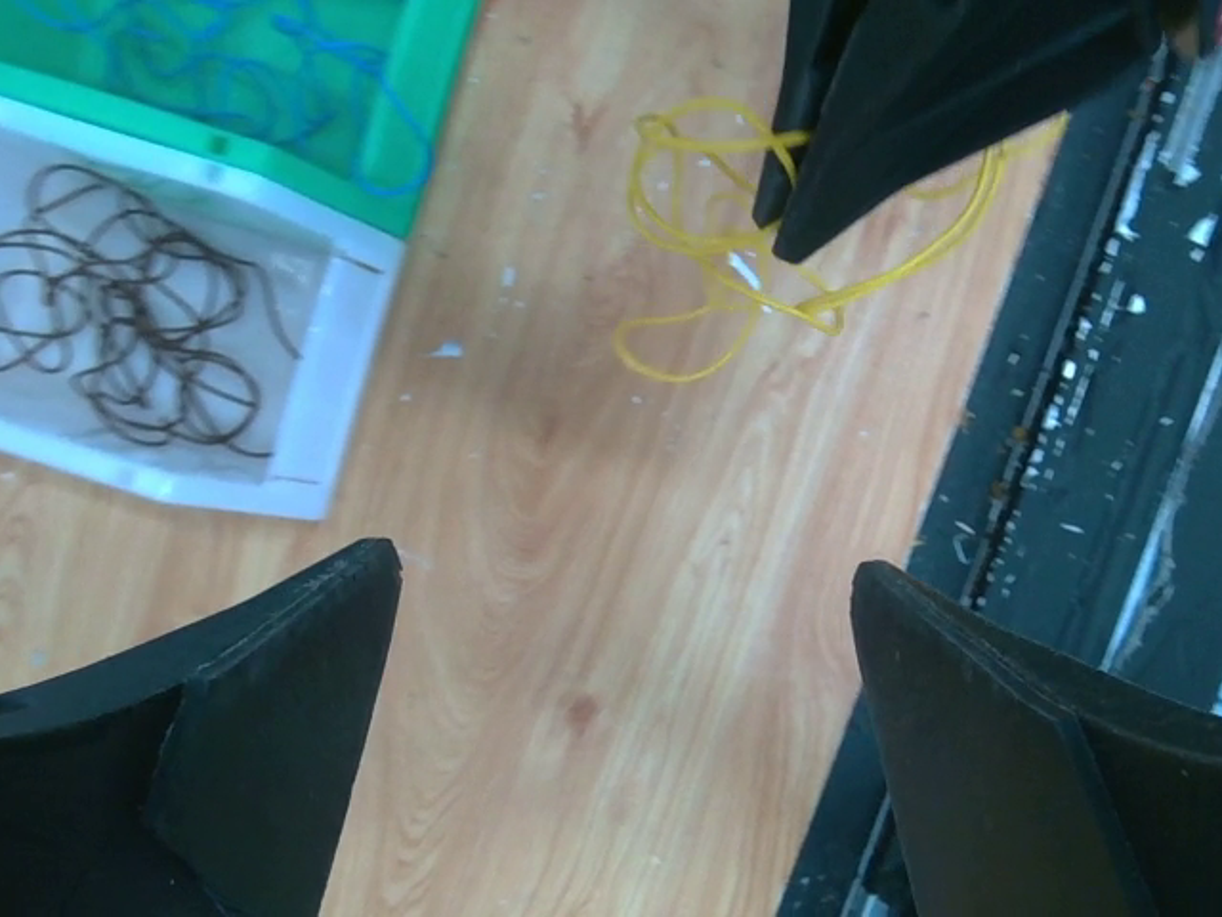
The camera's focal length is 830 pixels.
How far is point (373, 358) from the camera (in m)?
0.367
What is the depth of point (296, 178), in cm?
29.7
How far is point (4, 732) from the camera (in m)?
0.061
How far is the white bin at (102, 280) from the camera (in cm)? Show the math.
Real size ~ 11.9 cm
Endpoints: (46, 465), (145, 141)
Size in pixels = sqrt((145 - 46)**2 + (465 - 141)**2) = 339 px
Distance = focal length * real size / size in pixels = 830 * 11.9 / 339 = 29.1 cm
